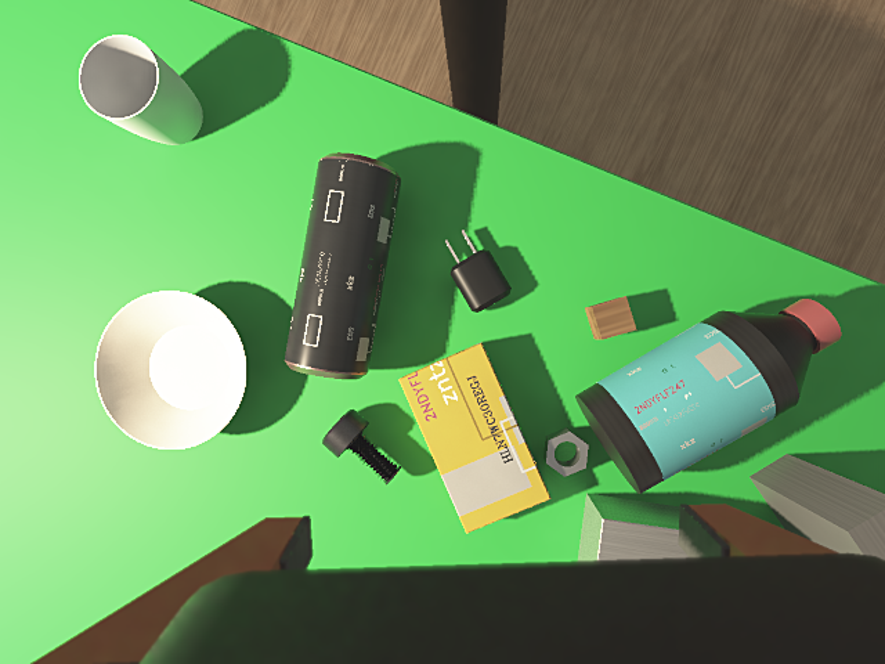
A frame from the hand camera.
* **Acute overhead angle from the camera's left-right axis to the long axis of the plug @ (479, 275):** 60°
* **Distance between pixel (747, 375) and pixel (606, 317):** 8 centimetres
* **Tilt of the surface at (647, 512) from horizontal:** 90°
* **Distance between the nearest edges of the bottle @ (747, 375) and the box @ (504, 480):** 4 centimetres
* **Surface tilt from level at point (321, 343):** 5°
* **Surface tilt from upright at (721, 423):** 69°
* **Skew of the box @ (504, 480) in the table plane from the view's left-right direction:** 66°
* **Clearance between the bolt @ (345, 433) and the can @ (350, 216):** 2 centimetres
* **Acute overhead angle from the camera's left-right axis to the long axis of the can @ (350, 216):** 80°
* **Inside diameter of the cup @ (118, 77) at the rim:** 5 centimetres
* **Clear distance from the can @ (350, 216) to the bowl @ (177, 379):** 3 centimetres
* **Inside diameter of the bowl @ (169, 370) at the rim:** 10 centimetres
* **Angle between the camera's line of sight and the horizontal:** 85°
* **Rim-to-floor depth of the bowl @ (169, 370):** 2 centimetres
